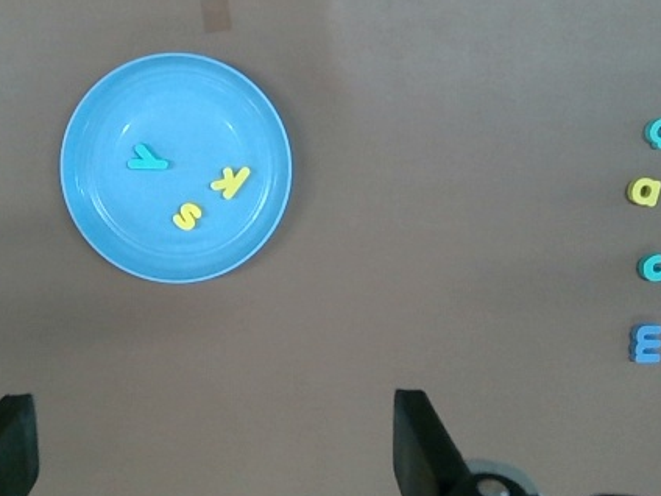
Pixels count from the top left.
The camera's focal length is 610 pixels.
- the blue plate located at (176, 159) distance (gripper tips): 0.383 m
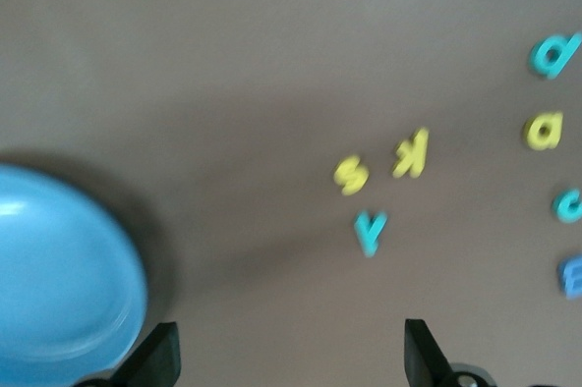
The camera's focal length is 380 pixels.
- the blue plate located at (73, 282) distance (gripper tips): 0.240 m
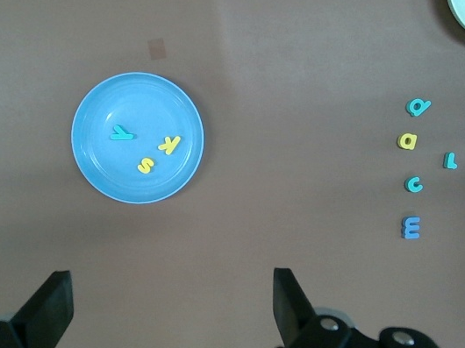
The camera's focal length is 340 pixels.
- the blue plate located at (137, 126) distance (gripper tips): 0.381 m
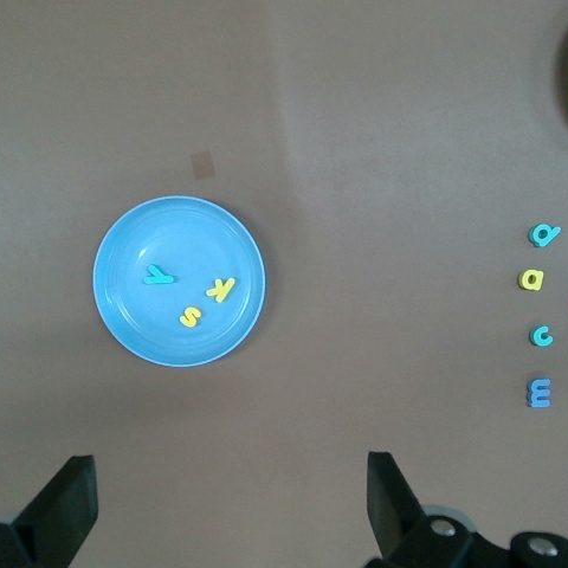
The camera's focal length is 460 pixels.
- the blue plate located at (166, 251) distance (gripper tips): 0.406 m
